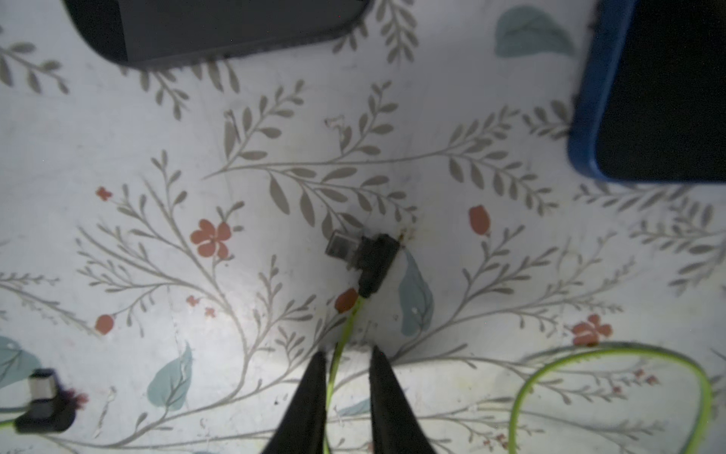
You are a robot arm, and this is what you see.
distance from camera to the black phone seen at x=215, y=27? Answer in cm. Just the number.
6.0

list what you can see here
A floral-patterned surface, yellow-green cable, two black connectors with metal tips, a dark rounded object at the top, a blue-edged dark object at the right, and dark gripper tips at the bottom.

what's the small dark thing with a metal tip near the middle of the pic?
It looks like an angled cable connector.

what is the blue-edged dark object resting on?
It's on a white surface with a leaf and flower print.

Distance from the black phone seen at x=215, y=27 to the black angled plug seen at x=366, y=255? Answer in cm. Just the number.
6.8

